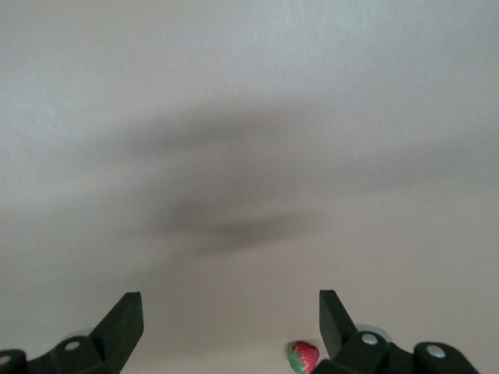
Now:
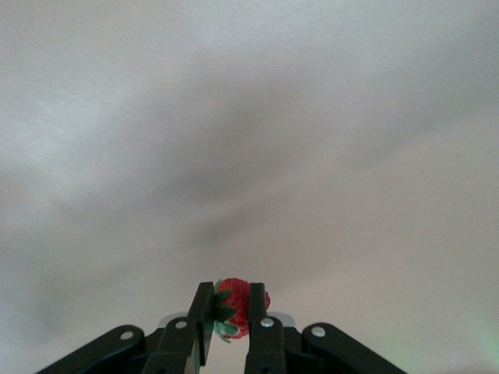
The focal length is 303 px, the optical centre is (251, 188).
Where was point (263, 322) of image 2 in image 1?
on the gripper
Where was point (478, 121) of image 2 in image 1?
[351, 214]
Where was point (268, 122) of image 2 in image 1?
[156, 169]
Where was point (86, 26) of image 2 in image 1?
out of view
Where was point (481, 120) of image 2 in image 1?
[353, 214]
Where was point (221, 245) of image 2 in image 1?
[93, 280]
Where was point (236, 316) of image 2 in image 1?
moved
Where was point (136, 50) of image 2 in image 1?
[35, 69]
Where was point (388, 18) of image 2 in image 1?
[277, 104]
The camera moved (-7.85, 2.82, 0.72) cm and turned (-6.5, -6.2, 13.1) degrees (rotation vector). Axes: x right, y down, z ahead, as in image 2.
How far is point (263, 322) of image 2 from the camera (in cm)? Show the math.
Match in image 1: it moves with the camera, so can't triangulate
Estimated depth: about 11.6 cm
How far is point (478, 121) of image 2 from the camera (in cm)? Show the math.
Match in image 1: (351, 214)
Lens distortion: small
With the camera's turn undone = (351, 214) rotated by (6.5, 6.2, -13.1) degrees = (388, 152)
Parallax in x = 388 - 478 = -90 px
Pixels from centre = 388 - 251 = 137 px
Depth = (focal length * move right - pixels from centre * move ahead) / parallax = (303 * (-7.85) - 137 * 0.72) / (-90) = (-2378.55 - 98.64) / (-90) = -2477.19 / (-90) = 27.5 cm
